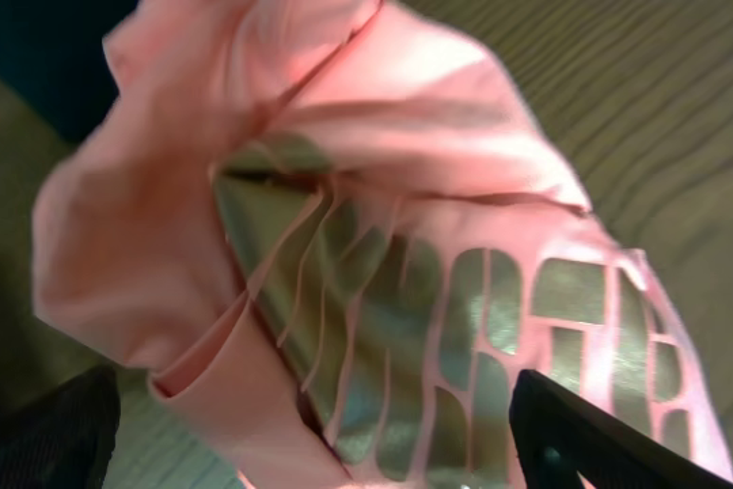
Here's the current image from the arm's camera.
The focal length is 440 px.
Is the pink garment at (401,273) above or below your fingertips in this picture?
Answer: Above.
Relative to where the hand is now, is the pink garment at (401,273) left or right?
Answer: Right.
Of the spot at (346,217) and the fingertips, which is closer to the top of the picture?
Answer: The spot at (346,217).
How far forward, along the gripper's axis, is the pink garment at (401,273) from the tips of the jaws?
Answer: About 25 mm.
